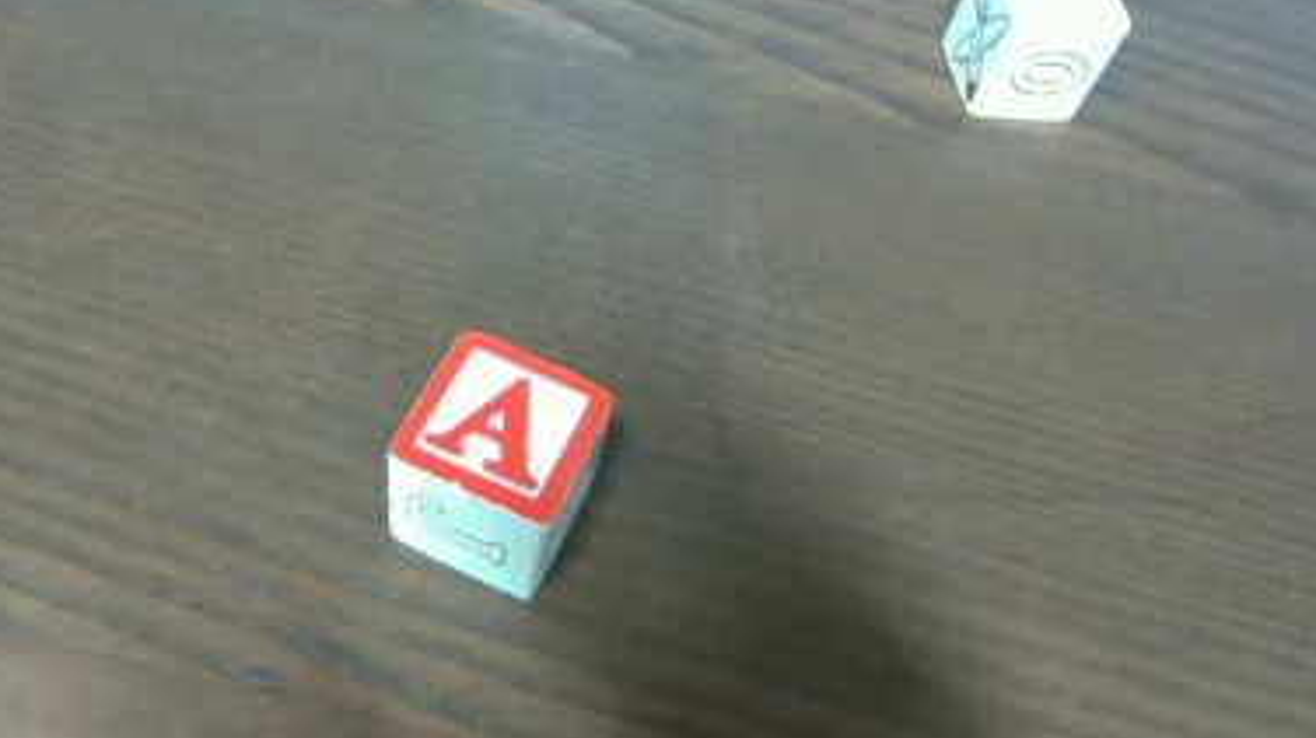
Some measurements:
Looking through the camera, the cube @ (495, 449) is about 18.8cm away.
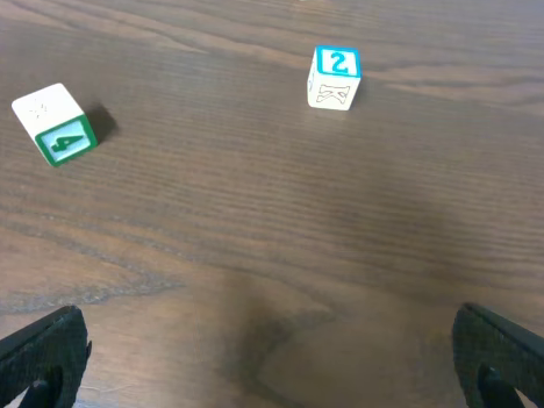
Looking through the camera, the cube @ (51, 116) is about 20.7cm away.
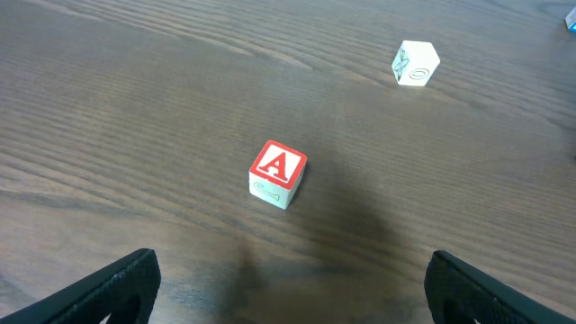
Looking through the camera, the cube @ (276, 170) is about 18.7cm away.
